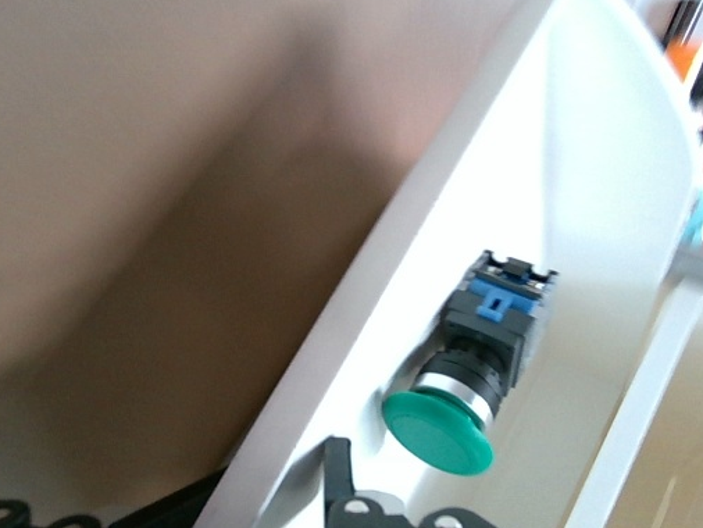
Question: I want to know how far the spot at pixel x=470, y=3 is from the camera. Reply in plain English.
Answer: 0.295 meters, roughly.

Question: depth of the spot at pixel x=566, y=63
Reply in plain English.
Answer: It's about 0.203 meters away.

Question: Please report the distance between the lens and the spot at pixel x=67, y=520. Reply in plain English.
Answer: I'd say 0.108 meters.

Question: Of the two, the spot at pixel x=107, y=339 and the spot at pixel x=439, y=200, which is closest to the camera? Reply in plain English.
Answer: The spot at pixel x=439, y=200 is the nearer one.

Question: Distance from camera to the spot at pixel x=306, y=21: does it exceed 0.3 meters?
Answer: no

Question: How far back from the lens is the spot at pixel x=664, y=172? Reply in plain English.
Answer: 0.243 meters or so.

